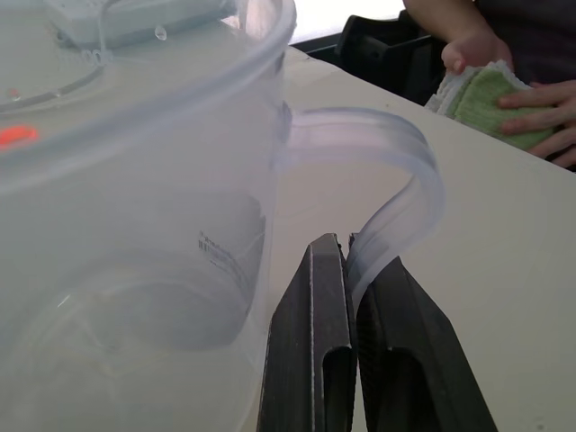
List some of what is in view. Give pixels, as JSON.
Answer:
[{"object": "clear plastic measuring cup", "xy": [135, 181]}]

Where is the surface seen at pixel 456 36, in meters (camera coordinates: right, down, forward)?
(0.245, -0.253, 0.509)

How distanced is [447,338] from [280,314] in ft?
0.098

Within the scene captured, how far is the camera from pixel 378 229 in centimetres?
7.4

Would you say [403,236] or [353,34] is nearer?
[403,236]

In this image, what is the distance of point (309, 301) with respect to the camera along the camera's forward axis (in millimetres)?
66

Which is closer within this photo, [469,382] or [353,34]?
[469,382]

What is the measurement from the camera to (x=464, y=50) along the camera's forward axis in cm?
47.3

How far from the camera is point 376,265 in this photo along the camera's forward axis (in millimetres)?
70

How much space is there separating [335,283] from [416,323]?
16 mm

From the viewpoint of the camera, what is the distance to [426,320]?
0.063m

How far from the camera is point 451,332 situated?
2.47 inches

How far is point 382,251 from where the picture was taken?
0.232 feet

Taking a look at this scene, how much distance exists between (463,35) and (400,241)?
0.547m

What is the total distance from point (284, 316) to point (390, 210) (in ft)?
0.102

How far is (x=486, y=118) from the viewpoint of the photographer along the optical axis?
41.6 centimetres

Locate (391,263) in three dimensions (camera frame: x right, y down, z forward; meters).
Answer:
(0.021, 0.010, 0.071)
